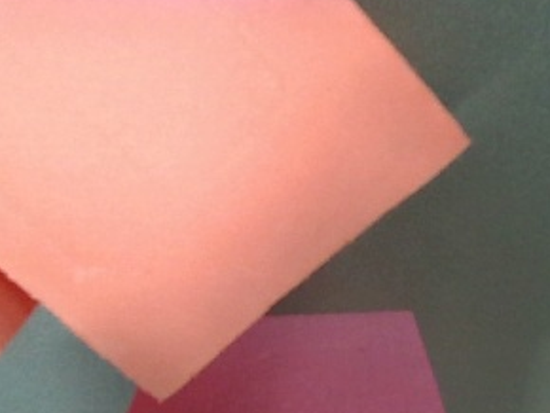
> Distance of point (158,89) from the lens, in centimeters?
about 9.9 centimeters
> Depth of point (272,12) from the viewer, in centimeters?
about 9.5 centimeters
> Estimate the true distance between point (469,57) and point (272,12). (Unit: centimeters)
about 7.2 centimeters
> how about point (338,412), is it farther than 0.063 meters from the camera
yes
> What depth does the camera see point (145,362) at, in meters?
about 0.111 meters
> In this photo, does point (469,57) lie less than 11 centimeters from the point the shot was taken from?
no
